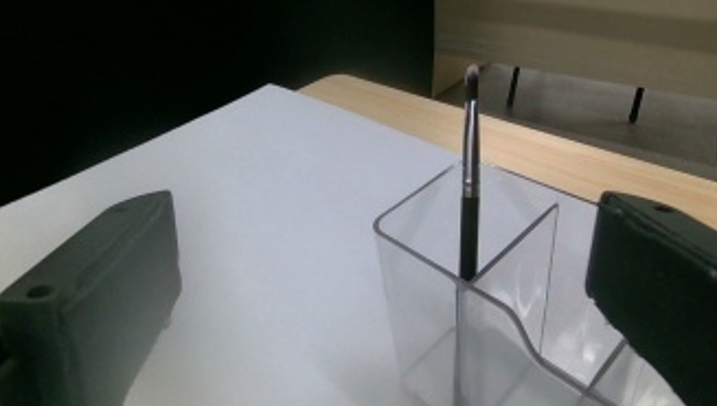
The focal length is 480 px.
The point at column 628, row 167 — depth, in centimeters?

38.0 cm

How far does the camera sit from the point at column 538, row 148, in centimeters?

42.1 cm

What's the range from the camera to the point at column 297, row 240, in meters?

0.336 m

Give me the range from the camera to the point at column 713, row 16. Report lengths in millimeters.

1092 mm

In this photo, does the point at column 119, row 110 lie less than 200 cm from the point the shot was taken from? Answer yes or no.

yes

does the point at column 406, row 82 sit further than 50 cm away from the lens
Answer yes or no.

yes

